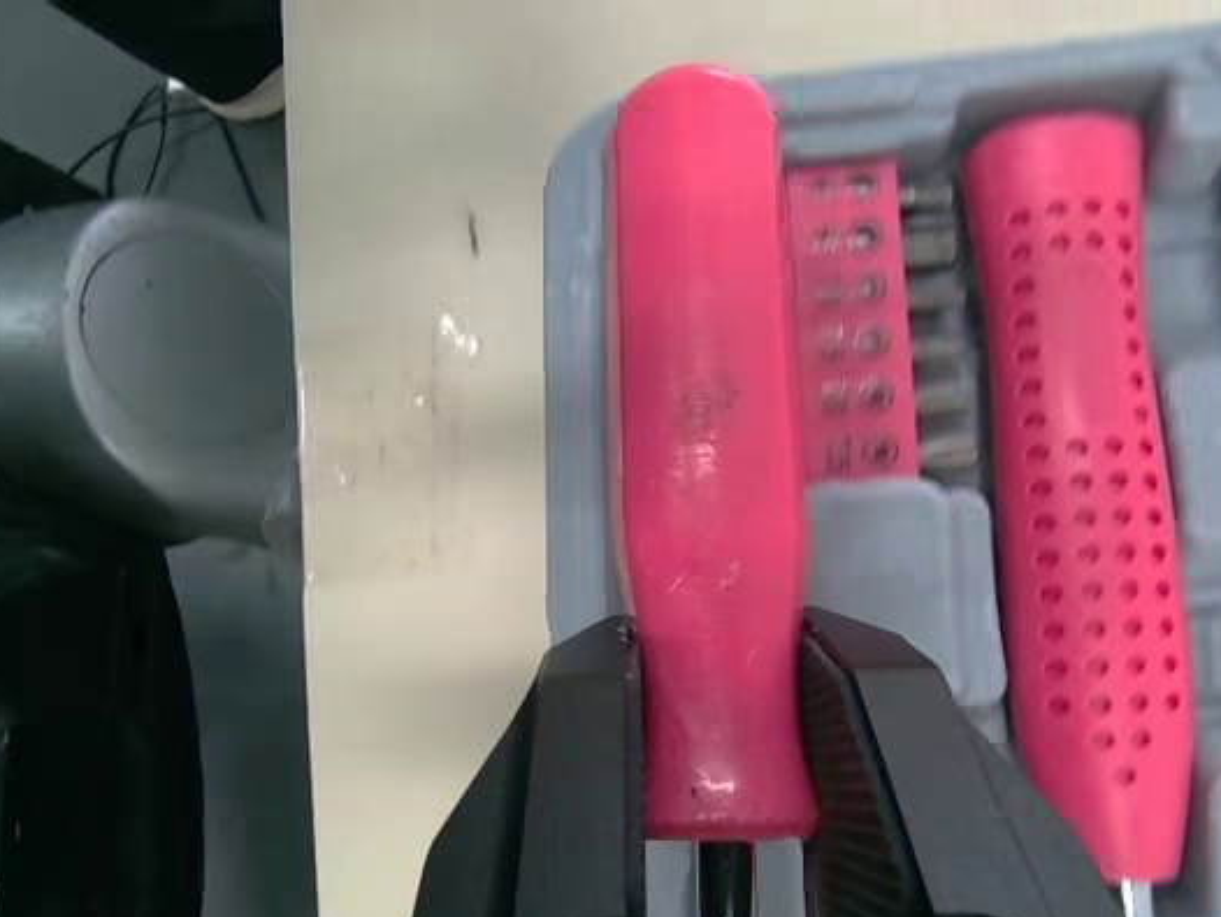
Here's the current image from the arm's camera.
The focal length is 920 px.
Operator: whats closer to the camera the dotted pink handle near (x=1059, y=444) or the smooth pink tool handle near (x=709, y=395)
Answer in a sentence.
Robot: Between the dotted pink handle near (x=1059, y=444) and the smooth pink tool handle near (x=709, y=395), the one more in the foreground is the smooth pink tool handle.
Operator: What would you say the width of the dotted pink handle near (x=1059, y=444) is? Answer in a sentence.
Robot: The estimated width of the dotted pink handle near (x=1059, y=444) is 2.2 centimeters.
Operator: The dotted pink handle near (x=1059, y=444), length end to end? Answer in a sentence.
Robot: Physically, the dotted pink handle near (x=1059, y=444) is about 10.3 centimeters in length.
